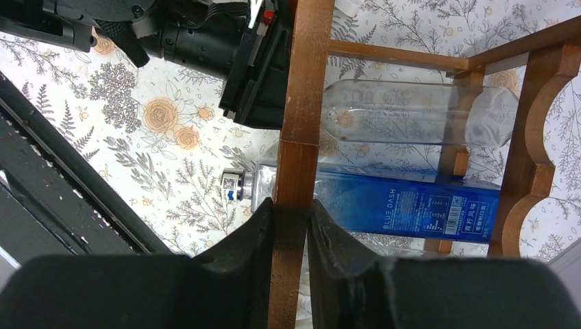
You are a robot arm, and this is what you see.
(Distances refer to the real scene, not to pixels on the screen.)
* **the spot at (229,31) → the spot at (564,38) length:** 246 millimeters
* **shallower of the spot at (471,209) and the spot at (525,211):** the spot at (525,211)
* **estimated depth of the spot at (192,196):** 378 millimeters
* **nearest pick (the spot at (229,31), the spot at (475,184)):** the spot at (229,31)
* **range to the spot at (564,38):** 209 millimeters
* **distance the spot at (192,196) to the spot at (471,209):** 319 millimeters
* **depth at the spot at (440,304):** 31 millimeters
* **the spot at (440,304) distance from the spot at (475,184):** 337 millimeters
